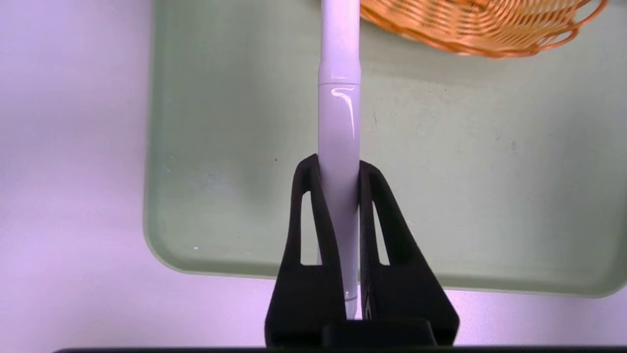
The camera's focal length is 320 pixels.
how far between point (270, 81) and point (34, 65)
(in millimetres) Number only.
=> 164
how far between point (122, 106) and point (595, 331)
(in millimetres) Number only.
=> 419
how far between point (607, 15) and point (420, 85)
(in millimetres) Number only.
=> 155
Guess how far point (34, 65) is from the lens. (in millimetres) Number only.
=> 218
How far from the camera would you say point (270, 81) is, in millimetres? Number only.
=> 228
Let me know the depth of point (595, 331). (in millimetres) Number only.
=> 266
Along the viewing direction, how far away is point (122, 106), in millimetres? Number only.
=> 224
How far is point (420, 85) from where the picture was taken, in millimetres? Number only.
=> 235
